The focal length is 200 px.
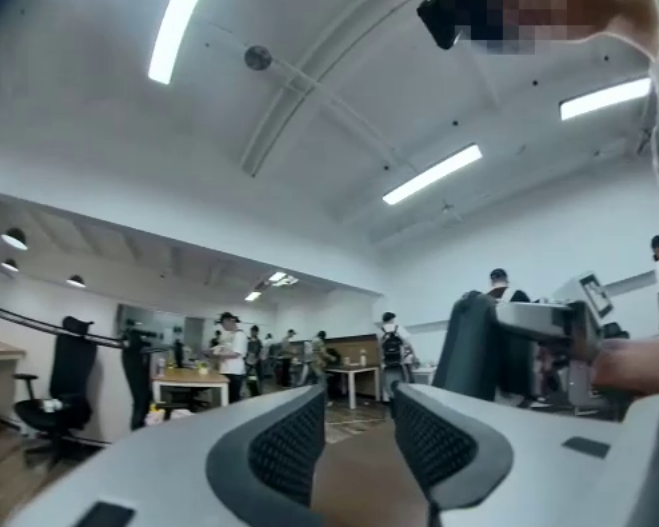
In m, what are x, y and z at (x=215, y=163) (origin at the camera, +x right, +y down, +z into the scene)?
(-1.546, -1.356, 2.485)

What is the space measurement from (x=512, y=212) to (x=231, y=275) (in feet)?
20.734

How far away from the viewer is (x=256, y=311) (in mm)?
5528

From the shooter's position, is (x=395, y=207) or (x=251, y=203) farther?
(x=395, y=207)

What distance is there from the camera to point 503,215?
2.367 meters

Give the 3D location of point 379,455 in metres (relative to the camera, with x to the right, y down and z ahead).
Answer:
(0.134, 0.582, 0.438)

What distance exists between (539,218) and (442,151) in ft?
5.527

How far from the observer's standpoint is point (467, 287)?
2615 mm

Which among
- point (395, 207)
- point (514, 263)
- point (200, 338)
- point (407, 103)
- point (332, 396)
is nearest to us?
point (407, 103)

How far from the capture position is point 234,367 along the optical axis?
2325mm

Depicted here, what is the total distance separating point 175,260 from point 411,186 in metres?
5.911

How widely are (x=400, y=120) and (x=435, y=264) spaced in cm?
226.8

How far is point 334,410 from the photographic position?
3.074 meters

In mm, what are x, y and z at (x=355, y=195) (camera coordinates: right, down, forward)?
(404, -1113, 3210)

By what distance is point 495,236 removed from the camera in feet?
7.944

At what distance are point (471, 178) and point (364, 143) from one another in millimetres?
1619

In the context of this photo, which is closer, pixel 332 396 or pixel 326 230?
pixel 326 230

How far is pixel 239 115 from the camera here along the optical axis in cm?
212.2

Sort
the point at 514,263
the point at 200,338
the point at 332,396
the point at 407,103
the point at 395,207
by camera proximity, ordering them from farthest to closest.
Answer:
the point at 200,338 → the point at 332,396 → the point at 395,207 → the point at 514,263 → the point at 407,103

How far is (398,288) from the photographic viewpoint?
364.1cm

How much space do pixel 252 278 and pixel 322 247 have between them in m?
3.106

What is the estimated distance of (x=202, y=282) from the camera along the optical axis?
5285mm

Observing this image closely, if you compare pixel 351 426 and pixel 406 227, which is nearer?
pixel 351 426
